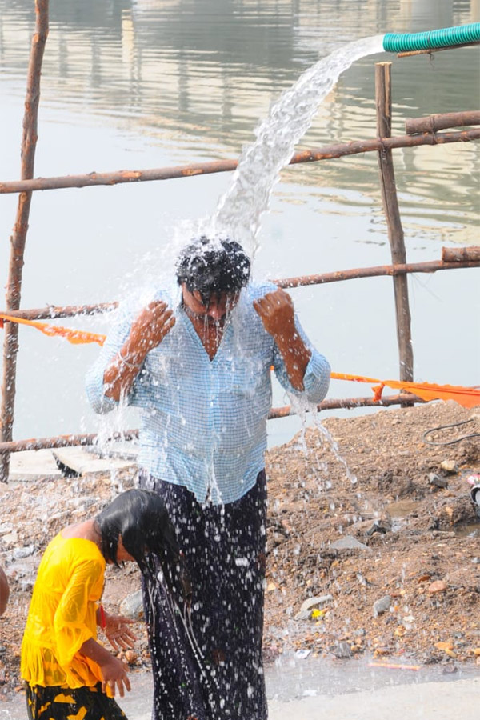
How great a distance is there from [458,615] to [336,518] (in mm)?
1498

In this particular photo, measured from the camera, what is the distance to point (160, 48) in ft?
144

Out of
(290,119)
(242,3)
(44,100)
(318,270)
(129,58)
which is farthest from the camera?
(242,3)

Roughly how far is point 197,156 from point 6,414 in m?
15.5

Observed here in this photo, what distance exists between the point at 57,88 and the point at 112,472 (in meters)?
28.7

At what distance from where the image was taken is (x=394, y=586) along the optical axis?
6.89 meters

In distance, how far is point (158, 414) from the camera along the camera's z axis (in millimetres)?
4898

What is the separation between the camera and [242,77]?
3566 cm

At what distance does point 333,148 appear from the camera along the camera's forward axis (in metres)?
8.76

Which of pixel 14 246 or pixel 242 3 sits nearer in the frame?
pixel 14 246

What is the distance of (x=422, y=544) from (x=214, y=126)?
2064 centimetres

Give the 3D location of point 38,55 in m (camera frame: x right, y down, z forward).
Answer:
(-0.89, -1.34, 8.44)

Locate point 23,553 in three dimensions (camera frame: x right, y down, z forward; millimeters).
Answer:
(-876, 782, 7758)

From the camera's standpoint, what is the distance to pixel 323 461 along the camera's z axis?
918 cm

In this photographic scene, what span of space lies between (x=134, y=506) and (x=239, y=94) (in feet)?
91.8

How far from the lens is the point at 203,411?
15.6 feet

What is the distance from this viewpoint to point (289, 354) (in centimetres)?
481

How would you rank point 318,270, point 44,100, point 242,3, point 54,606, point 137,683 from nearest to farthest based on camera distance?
point 54,606 → point 137,683 → point 318,270 → point 44,100 → point 242,3

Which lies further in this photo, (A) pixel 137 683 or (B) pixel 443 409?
(B) pixel 443 409

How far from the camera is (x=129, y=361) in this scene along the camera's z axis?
4715 millimetres

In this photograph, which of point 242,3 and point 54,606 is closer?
point 54,606

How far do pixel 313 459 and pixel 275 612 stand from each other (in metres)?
2.41

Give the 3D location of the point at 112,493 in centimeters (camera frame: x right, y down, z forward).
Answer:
(-59, 61, 881)
